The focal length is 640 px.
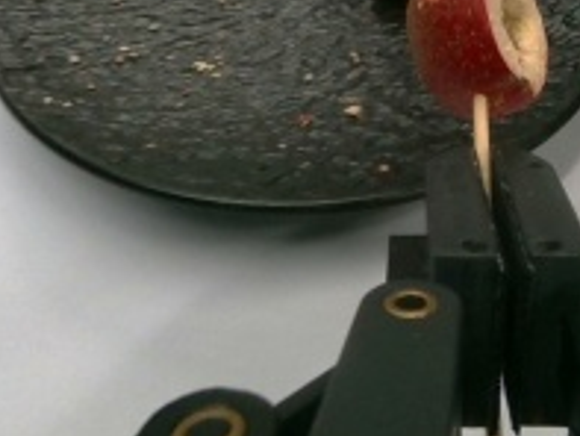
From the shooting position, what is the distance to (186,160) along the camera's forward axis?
178 mm

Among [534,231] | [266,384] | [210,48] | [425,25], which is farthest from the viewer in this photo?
[210,48]

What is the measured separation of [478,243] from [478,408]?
0.02m

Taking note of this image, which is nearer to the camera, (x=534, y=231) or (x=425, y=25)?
(x=534, y=231)

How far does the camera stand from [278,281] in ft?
0.58

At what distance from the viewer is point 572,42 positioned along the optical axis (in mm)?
195

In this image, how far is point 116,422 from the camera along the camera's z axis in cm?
15.9

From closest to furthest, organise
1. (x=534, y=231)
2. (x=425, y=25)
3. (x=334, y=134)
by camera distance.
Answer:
(x=534, y=231)
(x=425, y=25)
(x=334, y=134)

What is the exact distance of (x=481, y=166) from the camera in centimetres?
9.6

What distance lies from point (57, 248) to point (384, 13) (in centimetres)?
13.0

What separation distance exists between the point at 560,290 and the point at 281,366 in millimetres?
100

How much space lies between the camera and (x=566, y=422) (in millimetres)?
76

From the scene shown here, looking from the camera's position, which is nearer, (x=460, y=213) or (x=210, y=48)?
(x=460, y=213)

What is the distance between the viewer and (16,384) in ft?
0.55

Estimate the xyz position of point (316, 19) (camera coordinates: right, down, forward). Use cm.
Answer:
(1.0, -7.1, 22.5)

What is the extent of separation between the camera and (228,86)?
205 millimetres

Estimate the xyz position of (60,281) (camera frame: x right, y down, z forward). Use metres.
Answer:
(-0.058, 0.016, 0.183)

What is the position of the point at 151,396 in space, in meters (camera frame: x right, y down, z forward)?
(-0.031, 0.041, 0.161)

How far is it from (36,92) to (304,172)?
0.08 metres

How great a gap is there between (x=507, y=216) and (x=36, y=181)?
15.8 centimetres

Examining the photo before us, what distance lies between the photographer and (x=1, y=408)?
16.4 cm

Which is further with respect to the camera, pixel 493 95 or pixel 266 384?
pixel 266 384
